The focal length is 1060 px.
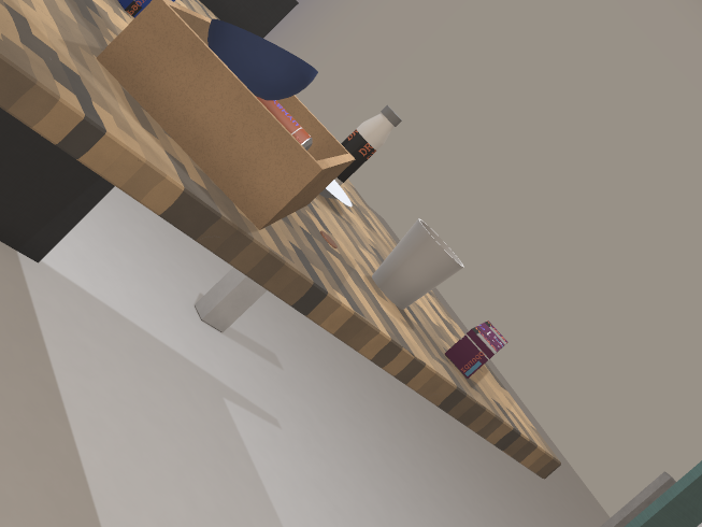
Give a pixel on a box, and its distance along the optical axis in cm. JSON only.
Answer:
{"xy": [475, 349], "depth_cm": 116.7}

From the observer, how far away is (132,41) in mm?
888

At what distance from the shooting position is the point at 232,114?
88.7 cm

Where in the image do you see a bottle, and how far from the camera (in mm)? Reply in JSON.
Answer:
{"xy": [368, 140], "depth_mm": 1453}

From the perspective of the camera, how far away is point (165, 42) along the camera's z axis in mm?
885

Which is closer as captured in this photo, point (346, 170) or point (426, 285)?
point (426, 285)

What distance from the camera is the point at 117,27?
3.548 ft

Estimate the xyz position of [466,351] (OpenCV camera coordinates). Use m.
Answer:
(0.127, 0.097, 1.169)

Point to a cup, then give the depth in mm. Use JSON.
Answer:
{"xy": [416, 266], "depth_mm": 1142}

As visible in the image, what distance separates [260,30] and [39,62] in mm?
1342

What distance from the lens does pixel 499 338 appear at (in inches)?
51.47

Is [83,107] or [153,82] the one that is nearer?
[83,107]

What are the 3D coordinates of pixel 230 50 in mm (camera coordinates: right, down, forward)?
(-108, -192, 950)

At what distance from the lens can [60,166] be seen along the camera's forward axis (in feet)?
6.70

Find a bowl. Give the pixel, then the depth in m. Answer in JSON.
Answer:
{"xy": [259, 62], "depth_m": 0.946}

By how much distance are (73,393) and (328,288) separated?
1.05 metres

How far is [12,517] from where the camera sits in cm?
145.1

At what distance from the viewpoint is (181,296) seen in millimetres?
2713

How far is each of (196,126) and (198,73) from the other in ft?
0.14

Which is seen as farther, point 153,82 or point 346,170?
point 346,170

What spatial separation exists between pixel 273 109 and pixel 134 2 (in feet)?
0.90
